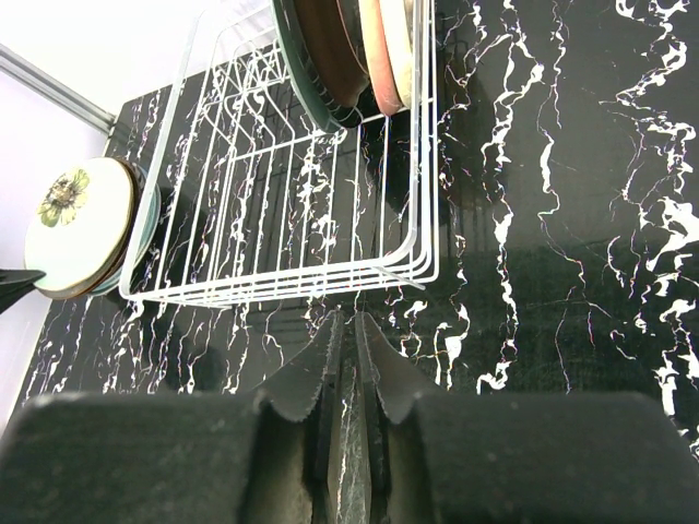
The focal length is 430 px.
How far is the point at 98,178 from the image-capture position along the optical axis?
61.2 cm

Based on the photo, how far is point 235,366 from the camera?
461 mm

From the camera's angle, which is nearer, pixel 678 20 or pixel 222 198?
pixel 678 20

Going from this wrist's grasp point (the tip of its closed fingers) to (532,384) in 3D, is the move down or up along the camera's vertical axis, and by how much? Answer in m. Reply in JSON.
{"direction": "down", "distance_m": 0.068}

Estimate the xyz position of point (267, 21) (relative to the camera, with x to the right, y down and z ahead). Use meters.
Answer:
(-0.124, -0.351, 0.606)

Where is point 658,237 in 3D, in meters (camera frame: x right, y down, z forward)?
(0.222, -0.021, 0.308)

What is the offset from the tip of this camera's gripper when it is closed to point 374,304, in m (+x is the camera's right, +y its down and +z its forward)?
(0.021, 0.016, 0.255)

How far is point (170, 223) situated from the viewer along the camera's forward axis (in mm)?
594

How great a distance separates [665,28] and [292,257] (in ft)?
1.31

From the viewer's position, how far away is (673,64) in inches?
13.57

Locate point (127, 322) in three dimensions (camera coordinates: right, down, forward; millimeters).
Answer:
(-310, 77, 581)

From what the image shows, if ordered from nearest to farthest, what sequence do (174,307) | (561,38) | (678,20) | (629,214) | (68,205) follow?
(629,214), (678,20), (561,38), (174,307), (68,205)

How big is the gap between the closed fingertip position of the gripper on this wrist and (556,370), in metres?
0.23

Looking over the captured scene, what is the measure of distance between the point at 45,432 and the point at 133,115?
0.90 meters

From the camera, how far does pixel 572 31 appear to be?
0.40 meters

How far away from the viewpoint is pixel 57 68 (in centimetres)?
75.7

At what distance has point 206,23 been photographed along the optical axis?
0.62 metres

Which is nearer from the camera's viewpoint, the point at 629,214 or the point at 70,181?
the point at 629,214

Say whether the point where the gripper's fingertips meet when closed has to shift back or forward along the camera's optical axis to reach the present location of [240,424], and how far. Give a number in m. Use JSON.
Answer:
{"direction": "back", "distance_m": 0.108}

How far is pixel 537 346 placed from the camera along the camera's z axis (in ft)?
1.06

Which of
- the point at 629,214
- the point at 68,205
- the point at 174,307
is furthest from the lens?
the point at 68,205

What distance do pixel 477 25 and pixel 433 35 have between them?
0.161ft

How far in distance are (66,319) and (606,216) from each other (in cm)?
73.6

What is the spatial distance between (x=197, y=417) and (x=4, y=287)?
0.65 m

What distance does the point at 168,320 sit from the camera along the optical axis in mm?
541

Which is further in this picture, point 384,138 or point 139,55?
point 139,55

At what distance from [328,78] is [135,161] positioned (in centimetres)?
51.1
